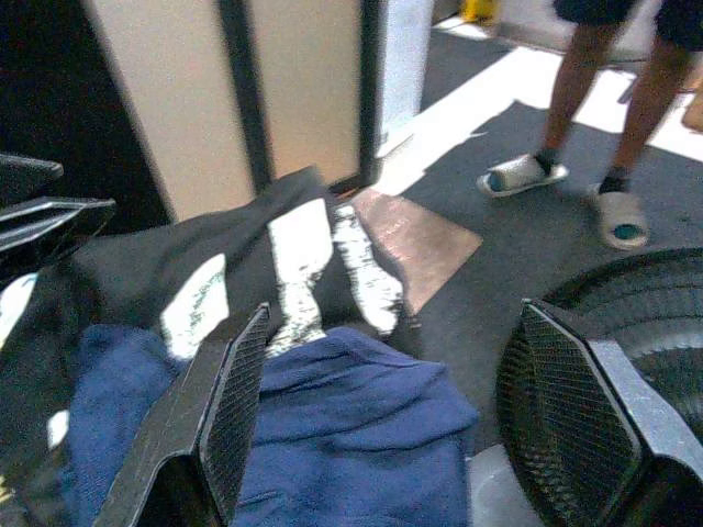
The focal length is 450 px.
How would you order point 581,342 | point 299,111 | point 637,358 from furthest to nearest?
point 299,111 > point 637,358 > point 581,342

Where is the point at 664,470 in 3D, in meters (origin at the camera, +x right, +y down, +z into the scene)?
(0.044, 0.030, 0.063)

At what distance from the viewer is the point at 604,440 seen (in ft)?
0.24

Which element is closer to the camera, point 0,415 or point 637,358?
point 0,415

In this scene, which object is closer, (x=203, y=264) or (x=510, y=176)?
(x=203, y=264)

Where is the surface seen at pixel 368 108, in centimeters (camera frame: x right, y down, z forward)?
(3.8, -35.2, 104.0)

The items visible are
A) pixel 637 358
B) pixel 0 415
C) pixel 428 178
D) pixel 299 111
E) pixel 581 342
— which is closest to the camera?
pixel 581 342

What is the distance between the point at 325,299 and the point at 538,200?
3.250 feet

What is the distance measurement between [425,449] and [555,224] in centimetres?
93.8

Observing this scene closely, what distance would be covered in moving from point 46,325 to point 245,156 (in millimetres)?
730

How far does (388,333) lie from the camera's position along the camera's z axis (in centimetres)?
27.3

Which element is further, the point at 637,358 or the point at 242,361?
the point at 637,358

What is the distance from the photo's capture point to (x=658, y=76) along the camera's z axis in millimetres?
897

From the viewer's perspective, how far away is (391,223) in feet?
3.52

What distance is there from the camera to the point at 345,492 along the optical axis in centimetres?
22.1

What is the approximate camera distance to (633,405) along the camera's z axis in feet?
0.23

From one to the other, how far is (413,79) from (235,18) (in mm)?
486

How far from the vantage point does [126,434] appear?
0.21 m

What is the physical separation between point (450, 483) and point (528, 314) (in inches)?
6.68

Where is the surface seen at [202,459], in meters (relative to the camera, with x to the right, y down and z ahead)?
(-0.023, 0.030, 0.067)

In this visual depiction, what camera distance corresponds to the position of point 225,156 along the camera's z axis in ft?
2.95

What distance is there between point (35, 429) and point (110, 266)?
0.09m

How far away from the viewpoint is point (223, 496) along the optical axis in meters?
0.07
